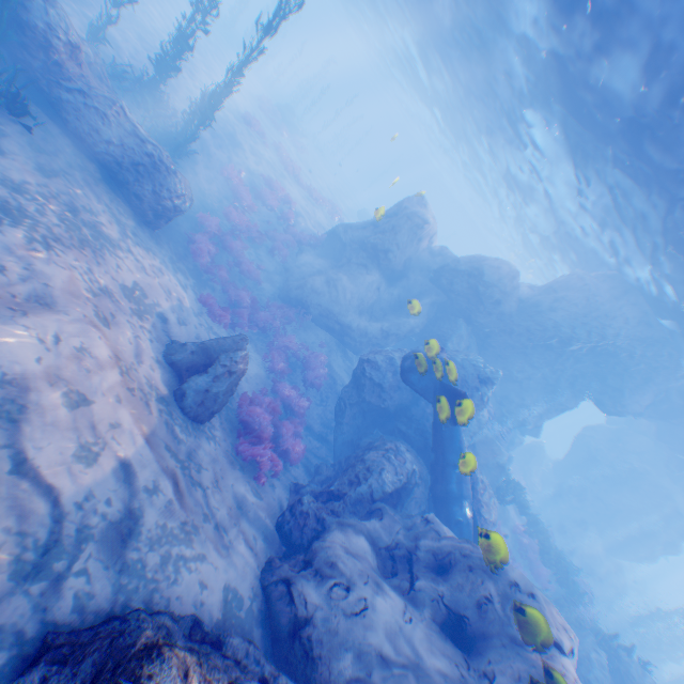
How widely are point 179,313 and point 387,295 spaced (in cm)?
1191

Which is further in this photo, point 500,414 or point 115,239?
point 500,414

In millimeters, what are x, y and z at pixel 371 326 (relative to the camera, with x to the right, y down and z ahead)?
(1586, -836, 18453)

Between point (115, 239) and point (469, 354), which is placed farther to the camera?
point (469, 354)

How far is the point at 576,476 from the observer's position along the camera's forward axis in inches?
1179

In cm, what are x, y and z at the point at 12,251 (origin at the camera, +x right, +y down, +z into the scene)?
(-587, -161, 609)

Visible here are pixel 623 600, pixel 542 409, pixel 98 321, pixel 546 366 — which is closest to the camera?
pixel 98 321

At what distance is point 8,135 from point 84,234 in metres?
2.90

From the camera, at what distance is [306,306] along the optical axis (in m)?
17.8

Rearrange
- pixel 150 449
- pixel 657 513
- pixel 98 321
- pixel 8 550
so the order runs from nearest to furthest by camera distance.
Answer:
pixel 8 550, pixel 150 449, pixel 98 321, pixel 657 513

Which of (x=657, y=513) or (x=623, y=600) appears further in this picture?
(x=623, y=600)

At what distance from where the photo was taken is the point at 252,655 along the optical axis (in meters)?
5.07

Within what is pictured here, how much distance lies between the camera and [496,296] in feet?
59.0

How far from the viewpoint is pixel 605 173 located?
1366 cm

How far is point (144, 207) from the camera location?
11453 mm

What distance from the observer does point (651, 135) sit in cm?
1015

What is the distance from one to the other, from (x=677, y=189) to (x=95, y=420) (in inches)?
642

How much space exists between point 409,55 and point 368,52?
26670 mm

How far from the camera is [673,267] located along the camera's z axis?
13508 mm

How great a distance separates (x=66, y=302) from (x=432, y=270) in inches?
710

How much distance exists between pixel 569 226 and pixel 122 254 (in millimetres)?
23479

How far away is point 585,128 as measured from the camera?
511 inches

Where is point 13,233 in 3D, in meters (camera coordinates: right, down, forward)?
(-6.08, -2.01, 6.33)
